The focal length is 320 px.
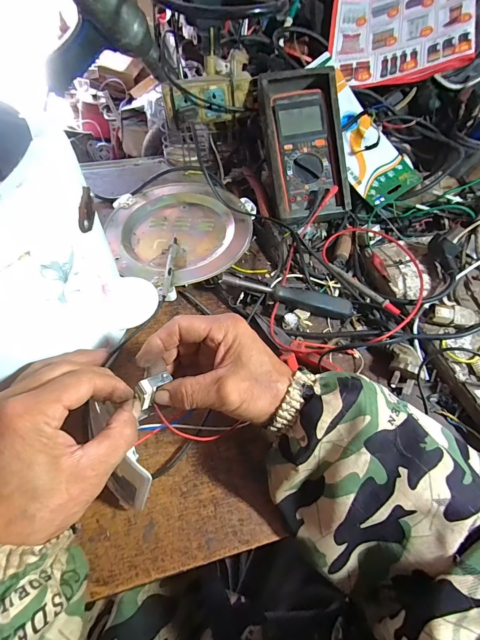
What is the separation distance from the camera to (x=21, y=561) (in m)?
0.171

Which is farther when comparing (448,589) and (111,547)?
(111,547)

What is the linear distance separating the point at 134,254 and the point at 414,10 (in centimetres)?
61.2

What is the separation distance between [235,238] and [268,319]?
0.137m

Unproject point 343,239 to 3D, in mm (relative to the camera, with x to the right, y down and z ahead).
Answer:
(153, -119, 475)

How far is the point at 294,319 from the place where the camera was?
0.396 m

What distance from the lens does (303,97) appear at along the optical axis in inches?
18.61

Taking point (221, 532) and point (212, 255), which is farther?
point (212, 255)

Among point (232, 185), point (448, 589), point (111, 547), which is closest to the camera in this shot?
point (448, 589)

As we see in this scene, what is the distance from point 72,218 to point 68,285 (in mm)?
51

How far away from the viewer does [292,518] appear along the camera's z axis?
265 millimetres

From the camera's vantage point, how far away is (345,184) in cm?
46.5

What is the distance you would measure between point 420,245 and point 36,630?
1.770ft

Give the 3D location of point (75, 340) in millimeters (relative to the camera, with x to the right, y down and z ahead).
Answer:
(-147, 18, 286)

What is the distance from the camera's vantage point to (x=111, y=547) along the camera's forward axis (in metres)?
0.266

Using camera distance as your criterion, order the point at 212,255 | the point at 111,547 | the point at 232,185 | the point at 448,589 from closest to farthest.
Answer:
the point at 448,589
the point at 111,547
the point at 212,255
the point at 232,185

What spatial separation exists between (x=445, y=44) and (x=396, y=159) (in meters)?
0.179

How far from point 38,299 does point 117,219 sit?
28.5 centimetres

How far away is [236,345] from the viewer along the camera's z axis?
25.3 cm

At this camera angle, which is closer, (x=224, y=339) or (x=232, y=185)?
(x=224, y=339)

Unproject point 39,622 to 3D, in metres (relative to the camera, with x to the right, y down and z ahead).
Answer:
(-0.106, 0.160, 0.170)

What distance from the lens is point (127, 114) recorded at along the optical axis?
179.8cm

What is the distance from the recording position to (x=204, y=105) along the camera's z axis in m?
0.484
